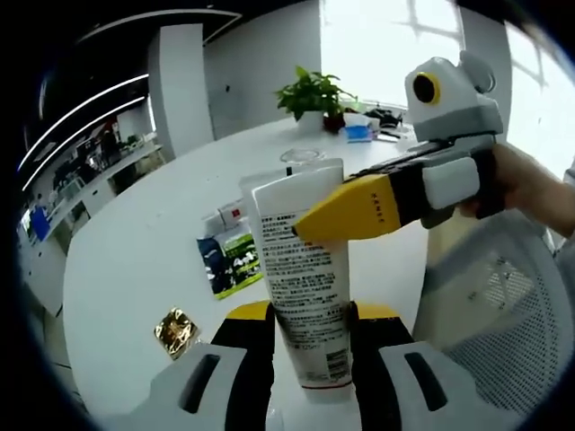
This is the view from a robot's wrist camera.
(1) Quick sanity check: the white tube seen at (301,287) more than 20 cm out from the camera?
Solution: No.
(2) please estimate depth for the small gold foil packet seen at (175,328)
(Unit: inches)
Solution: The depth is 7.3 in.
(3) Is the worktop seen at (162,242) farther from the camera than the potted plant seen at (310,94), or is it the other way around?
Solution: Farther: the potted plant
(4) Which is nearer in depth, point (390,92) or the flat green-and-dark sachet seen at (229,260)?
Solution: Pretty sure it's the flat green-and-dark sachet seen at (229,260).
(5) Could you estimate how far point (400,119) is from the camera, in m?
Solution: Close to 1.205 m.
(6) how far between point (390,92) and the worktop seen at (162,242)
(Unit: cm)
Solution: Close to 239.0 cm.
